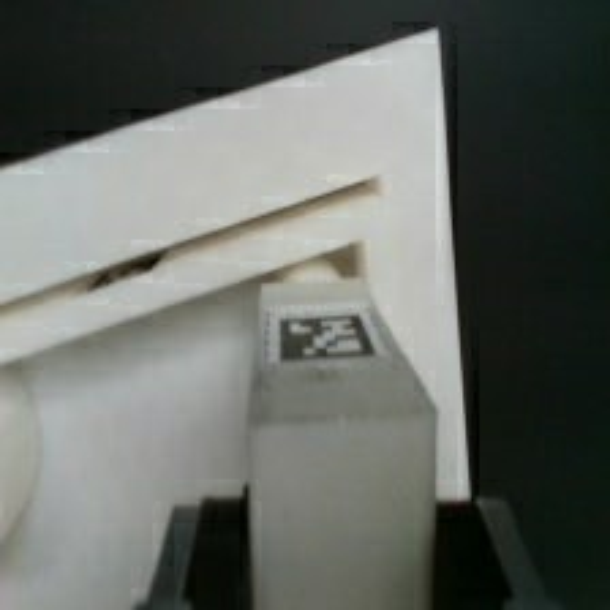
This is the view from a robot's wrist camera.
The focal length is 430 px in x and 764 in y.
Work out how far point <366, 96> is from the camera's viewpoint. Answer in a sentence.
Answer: The depth is 12.0 centimetres.
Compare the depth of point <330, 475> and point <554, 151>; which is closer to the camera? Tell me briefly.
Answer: Point <330, 475>, by the look of it.
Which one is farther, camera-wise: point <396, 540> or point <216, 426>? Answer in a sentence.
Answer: Point <216, 426> is deeper.
